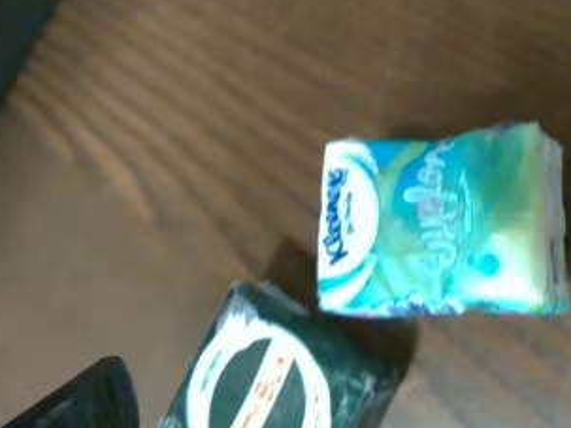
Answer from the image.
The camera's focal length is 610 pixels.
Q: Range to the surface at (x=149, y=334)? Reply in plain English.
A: About 266 millimetres.
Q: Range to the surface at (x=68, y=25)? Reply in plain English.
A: About 322 millimetres.
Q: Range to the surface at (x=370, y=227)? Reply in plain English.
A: About 179 millimetres.
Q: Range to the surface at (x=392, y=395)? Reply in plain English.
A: About 206 millimetres.
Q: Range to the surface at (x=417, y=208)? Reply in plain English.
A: About 174 millimetres.
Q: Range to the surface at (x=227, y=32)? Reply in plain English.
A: About 268 millimetres.
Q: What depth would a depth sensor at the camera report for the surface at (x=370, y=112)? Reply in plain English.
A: Around 226 millimetres.
